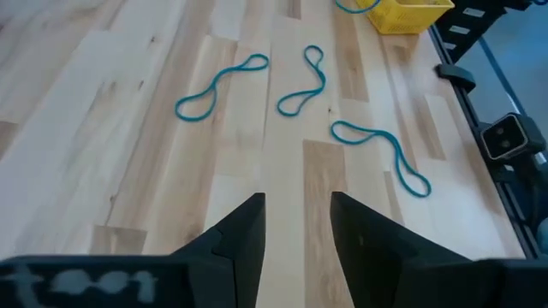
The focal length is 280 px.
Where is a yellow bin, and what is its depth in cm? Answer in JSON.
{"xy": [404, 16], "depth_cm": 41.4}
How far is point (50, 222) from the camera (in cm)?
21.3
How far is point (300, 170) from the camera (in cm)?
28.2
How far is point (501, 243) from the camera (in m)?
0.28
